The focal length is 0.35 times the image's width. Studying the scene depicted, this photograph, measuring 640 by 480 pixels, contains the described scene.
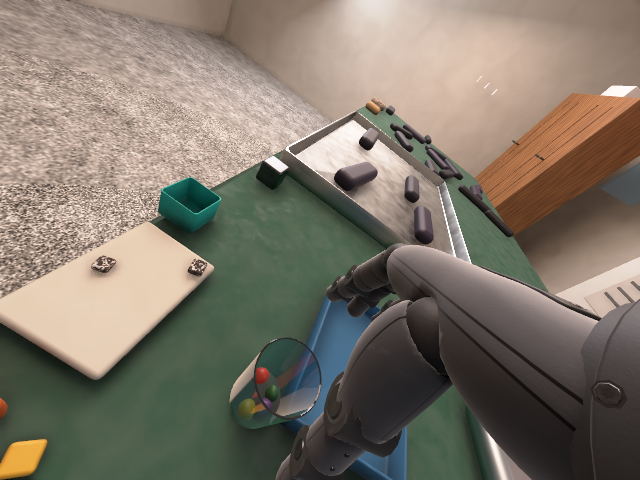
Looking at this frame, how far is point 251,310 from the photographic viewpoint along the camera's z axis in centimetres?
34.2

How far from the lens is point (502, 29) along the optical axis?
10.120 feet

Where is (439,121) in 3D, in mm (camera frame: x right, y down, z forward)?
(1857, -1841, 3791)

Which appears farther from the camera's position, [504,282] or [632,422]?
[504,282]

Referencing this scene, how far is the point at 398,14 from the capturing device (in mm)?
3302

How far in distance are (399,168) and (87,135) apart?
1785mm

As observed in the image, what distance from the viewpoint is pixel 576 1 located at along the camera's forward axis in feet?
9.176

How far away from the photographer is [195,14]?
3406mm

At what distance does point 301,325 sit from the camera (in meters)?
0.369

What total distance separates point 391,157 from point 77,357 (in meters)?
1.341

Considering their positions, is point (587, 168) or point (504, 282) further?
point (587, 168)

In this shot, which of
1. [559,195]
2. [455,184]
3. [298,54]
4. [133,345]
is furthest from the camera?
[298,54]

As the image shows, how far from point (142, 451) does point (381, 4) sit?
15.342 ft

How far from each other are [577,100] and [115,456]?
431.8 centimetres

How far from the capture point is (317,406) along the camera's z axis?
0.994 feet

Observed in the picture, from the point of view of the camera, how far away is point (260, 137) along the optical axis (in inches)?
99.27

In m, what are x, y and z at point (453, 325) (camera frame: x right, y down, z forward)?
(0.036, 0.023, 0.067)

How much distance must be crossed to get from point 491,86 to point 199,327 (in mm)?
4590

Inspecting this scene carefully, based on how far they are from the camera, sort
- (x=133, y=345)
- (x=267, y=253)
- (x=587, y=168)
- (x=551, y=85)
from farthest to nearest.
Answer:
(x=551, y=85) → (x=587, y=168) → (x=267, y=253) → (x=133, y=345)

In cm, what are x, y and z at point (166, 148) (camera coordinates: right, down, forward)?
(-106.7, -63.6, 169.7)

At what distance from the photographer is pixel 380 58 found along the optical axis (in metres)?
3.606

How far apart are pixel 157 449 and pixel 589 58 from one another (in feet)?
16.534

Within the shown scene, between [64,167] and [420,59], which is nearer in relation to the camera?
[64,167]
